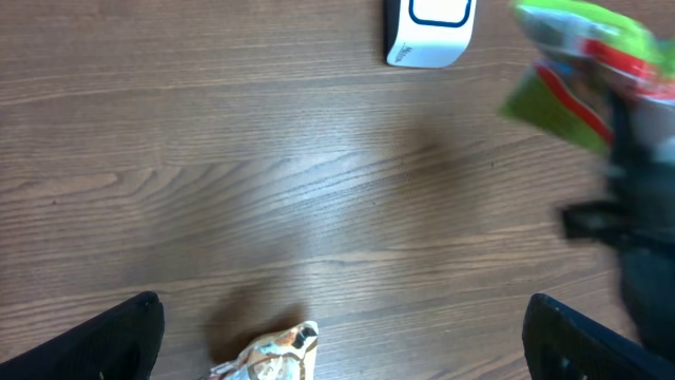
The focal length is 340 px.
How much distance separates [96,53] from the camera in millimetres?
371

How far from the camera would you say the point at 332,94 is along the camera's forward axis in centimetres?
42.0

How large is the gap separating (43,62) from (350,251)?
394 millimetres

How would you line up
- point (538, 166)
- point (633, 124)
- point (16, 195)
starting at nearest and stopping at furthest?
point (633, 124), point (16, 195), point (538, 166)

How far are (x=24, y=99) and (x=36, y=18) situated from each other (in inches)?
3.47

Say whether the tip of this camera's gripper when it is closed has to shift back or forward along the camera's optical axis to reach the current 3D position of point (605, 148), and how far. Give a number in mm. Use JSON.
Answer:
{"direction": "forward", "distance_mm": 104}

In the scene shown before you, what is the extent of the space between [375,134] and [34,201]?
0.38 m

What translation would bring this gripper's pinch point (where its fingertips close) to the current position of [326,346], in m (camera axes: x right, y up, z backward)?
(-0.015, -0.151, -0.310)

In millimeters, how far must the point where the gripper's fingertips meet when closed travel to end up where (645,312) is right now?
177

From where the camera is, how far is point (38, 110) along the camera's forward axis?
1.174ft

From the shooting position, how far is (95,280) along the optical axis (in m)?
0.36

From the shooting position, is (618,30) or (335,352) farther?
(335,352)

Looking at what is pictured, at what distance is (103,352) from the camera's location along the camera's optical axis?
0.235ft

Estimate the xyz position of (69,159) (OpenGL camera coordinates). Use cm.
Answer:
(-28.9, 3.3, -36.1)

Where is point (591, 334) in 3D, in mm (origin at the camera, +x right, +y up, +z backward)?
(50, -28, -67)

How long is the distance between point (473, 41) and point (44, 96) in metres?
0.52

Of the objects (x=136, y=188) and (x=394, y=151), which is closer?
(x=136, y=188)

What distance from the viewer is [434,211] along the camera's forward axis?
440 mm

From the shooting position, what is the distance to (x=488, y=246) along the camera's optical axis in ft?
1.49

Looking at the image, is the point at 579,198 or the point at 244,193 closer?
the point at 244,193

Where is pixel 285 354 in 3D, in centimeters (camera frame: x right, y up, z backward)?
(-5.5, -16.4, -34.5)

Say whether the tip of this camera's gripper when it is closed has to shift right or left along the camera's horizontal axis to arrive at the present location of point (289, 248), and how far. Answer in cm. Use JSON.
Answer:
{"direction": "left", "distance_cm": 5.8}

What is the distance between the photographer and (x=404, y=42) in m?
0.39

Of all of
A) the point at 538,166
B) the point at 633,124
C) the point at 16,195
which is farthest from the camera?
the point at 538,166

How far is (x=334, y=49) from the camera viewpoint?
42.3 cm

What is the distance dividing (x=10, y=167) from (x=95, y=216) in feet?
0.31

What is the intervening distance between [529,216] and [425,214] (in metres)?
0.15
